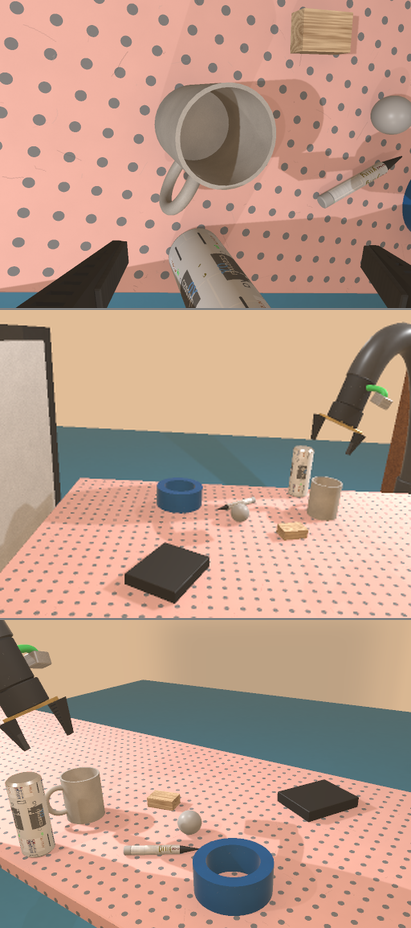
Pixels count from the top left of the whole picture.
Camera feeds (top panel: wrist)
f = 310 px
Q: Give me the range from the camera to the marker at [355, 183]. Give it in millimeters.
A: 339
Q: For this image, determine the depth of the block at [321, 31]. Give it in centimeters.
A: 28.2
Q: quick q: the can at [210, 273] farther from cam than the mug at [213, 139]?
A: No
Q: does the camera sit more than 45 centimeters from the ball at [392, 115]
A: No
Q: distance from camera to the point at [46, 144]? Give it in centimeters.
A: 25.1
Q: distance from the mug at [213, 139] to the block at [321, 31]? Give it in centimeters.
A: 14.2
